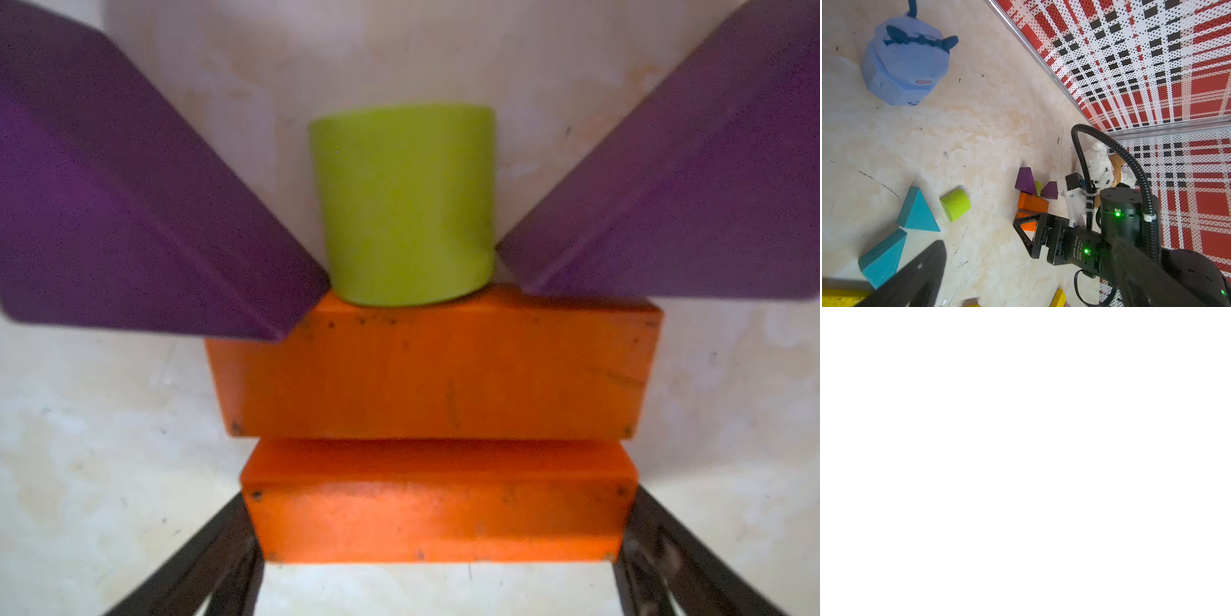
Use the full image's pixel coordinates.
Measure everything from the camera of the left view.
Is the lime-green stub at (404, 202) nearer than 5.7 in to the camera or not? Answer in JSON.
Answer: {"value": true}
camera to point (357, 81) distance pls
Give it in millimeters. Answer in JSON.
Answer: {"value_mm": 66}
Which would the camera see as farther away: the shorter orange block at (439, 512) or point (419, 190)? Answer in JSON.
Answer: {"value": "shorter orange block at (439, 512)"}
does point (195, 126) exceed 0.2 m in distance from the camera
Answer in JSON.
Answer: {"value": false}
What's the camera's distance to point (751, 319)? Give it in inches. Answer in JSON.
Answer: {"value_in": 3.1}
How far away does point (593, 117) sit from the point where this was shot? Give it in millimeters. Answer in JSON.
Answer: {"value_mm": 66}
